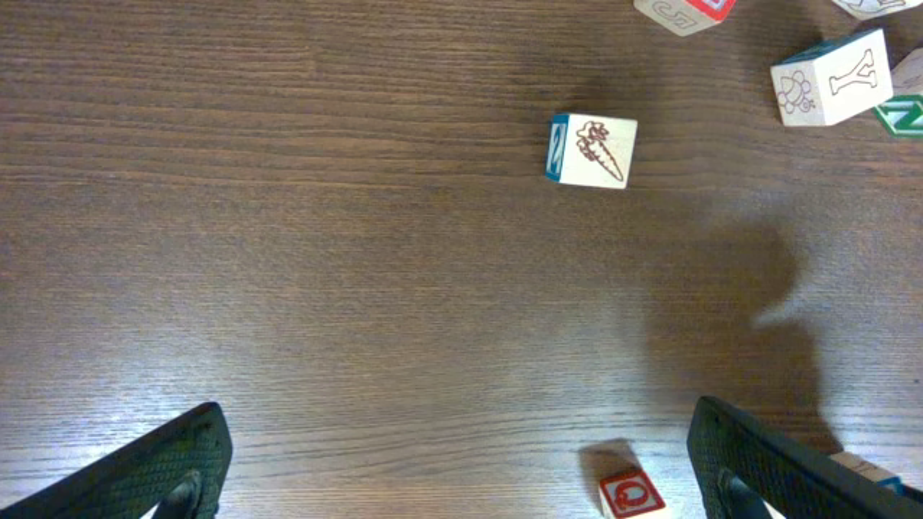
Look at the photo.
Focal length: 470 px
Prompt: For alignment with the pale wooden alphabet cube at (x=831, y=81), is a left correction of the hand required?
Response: no

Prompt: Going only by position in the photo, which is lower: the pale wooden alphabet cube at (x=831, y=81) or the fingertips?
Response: the fingertips

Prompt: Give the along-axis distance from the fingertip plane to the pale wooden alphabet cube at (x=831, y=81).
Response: around 5.7 inches

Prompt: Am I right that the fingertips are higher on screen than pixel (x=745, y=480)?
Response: yes

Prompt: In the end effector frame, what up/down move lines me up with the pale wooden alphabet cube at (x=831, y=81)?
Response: up 2.1 inches

